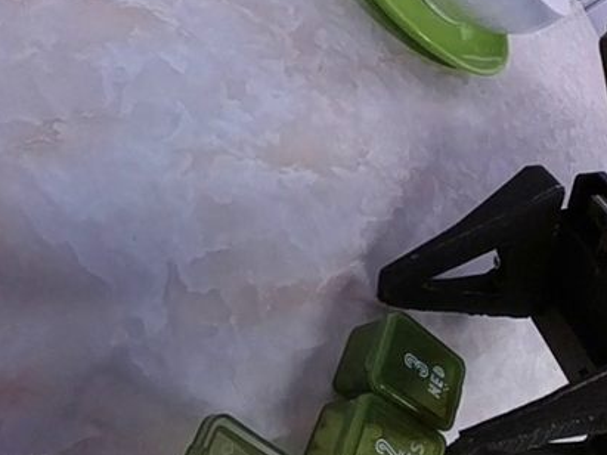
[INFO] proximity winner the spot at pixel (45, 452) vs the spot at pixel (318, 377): spot at pixel (45, 452)
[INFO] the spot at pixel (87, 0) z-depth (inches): 6.3
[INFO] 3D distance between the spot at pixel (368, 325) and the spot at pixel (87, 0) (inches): 5.8
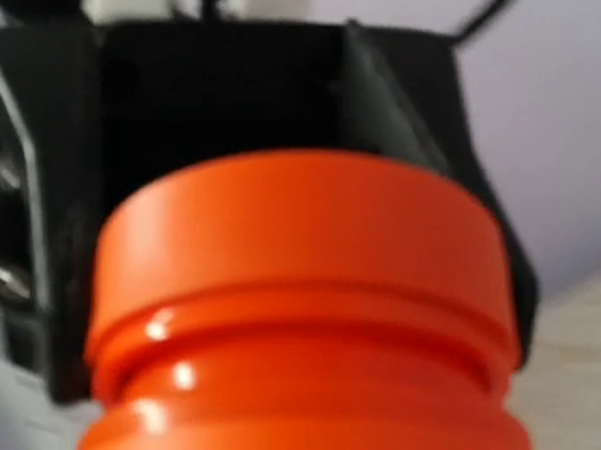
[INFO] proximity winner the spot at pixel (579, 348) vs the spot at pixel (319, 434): spot at pixel (319, 434)
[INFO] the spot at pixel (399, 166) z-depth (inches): 3.2
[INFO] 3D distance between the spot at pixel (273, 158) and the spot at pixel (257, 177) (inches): 0.1
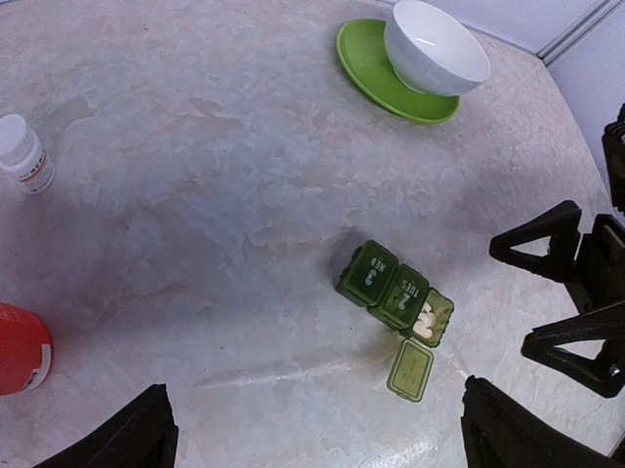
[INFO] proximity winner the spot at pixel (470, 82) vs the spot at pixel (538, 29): spot at pixel (470, 82)
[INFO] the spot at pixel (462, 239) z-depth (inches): 11.8
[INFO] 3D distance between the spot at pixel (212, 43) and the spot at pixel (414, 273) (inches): 10.6
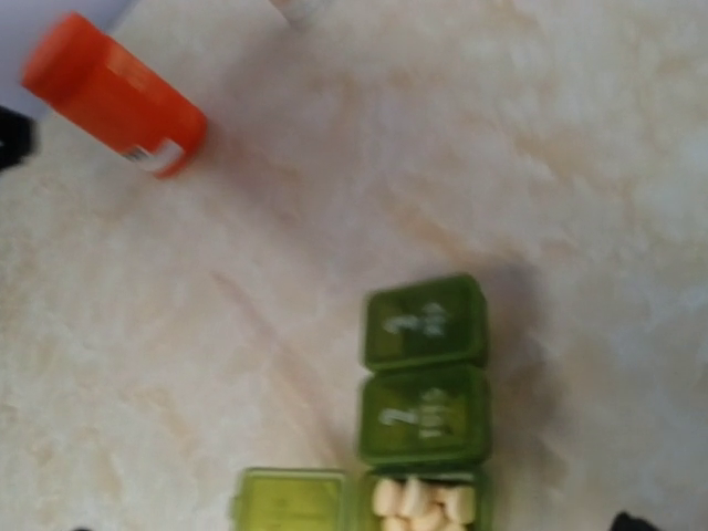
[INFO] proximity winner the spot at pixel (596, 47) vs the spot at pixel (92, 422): spot at pixel (596, 47)
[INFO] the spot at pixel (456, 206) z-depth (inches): 8.6
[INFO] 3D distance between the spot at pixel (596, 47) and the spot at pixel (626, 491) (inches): 6.7
